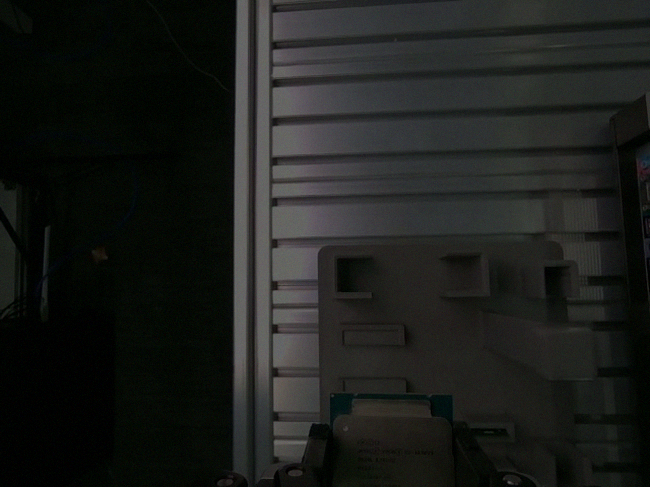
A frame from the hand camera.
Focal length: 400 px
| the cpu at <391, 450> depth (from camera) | 15 cm |
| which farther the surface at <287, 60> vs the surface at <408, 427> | The surface at <287, 60> |
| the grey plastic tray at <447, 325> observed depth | 36 cm |
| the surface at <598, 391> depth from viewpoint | 36 cm |
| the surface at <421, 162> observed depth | 38 cm |
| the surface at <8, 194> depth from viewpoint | 125 cm |
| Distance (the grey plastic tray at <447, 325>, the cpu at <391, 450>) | 23 cm |
